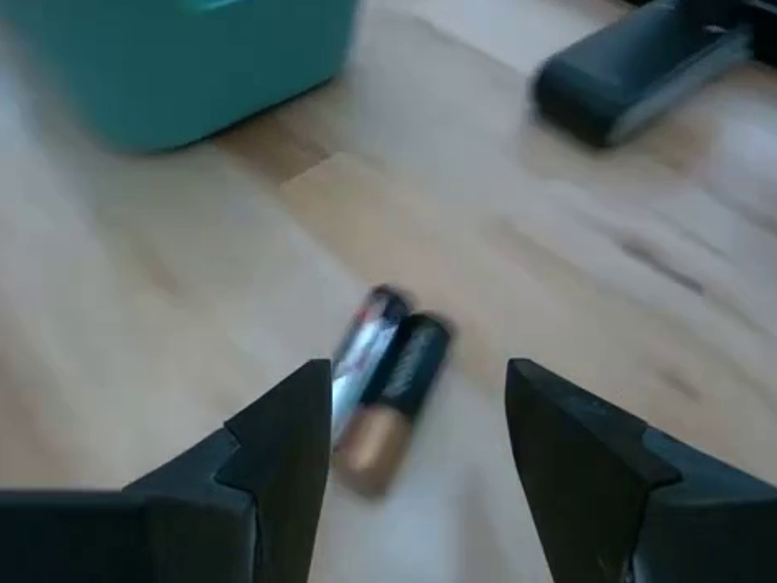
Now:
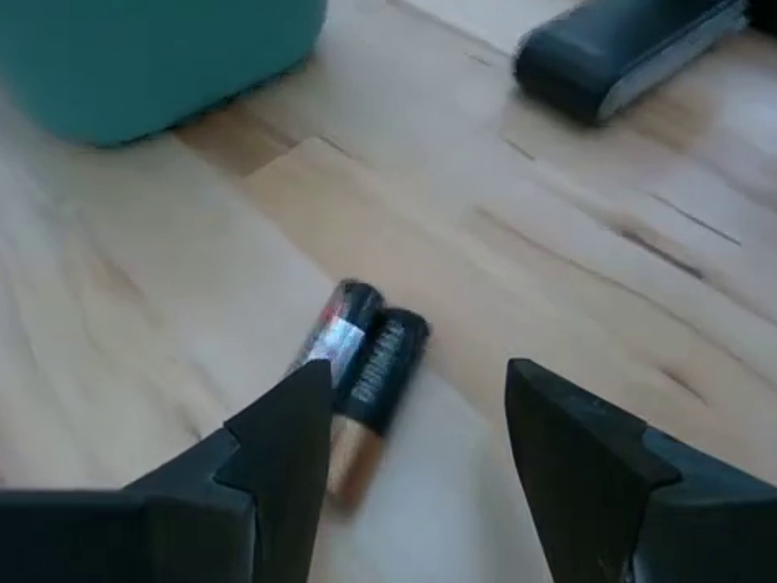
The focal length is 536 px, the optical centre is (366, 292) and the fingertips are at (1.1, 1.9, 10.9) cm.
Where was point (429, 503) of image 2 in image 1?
[451, 488]
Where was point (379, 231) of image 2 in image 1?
[407, 238]
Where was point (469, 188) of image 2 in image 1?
[489, 202]
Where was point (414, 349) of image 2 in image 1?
[442, 349]
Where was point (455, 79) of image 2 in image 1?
[477, 101]
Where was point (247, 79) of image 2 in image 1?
[283, 94]
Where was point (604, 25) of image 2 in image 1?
[617, 55]
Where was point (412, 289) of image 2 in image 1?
[438, 294]
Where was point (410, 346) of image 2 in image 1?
[439, 346]
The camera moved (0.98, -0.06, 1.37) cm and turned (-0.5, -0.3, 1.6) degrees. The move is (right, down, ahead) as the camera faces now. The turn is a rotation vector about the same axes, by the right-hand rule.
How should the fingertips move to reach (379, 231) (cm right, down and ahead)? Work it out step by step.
Match in image 1: (407, 238)
Lens distortion: small
Corrected for the turn = (407, 238) rotated by (0.5, 0.3, -1.6) degrees = (408, 232)
Disparity in x = 408 - 379 = 29 px
Pixels from centre = 408 - 366 = 42 px
Depth = (focal length * move right - pixels from centre * move ahead) / disparity = (536 * 0.98 - 42 * 1.37) / 29 = (525.28 - 57.54) / 29 = 467.74 / 29 = 16.1 cm
Right of the camera = (x - centre x) * depth / focal length = (379 - 366) * 16.1 / 536 = 0.4 cm
Down from the camera = (y - centre y) * depth / focal length = (231 - 292) * 16.1 / 536 = -1.8 cm
Offset = (right, down, depth) - fingertips = (0.4, -1.8, 16.1) - (1.1, 1.9, 10.9) = (-0.7, -3.7, 5.2) cm
Would closing now pinch that exact spot? no
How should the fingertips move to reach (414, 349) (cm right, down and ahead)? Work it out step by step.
Match in image 1: (442, 349)
Lens distortion: small
Corrected for the turn = (442, 349) rotated by (0.5, 0.3, -1.6) degrees = (446, 342)
Disparity in x = 446 - 414 = 32 px
Pixels from centre = 446 - 366 = 80 px
Depth = (focal length * move right - pixels from centre * move ahead) / disparity = (536 * 0.98 - 80 * 1.37) / 32 = (525.28 - 109.6) / 32 = 415.68 / 32 = 13.0 cm
Right of the camera = (x - centre x) * depth / focal length = (414 - 366) * 13.0 / 536 = 1.2 cm
Down from the camera = (y - centre y) * depth / focal length = (349 - 292) * 13.0 / 536 = 1.4 cm
Offset = (right, down, depth) - fingertips = (1.2, 1.4, 13.0) - (1.1, 1.9, 10.9) = (0.1, -0.5, 2.1) cm
Would closing now pinch that exact spot? no
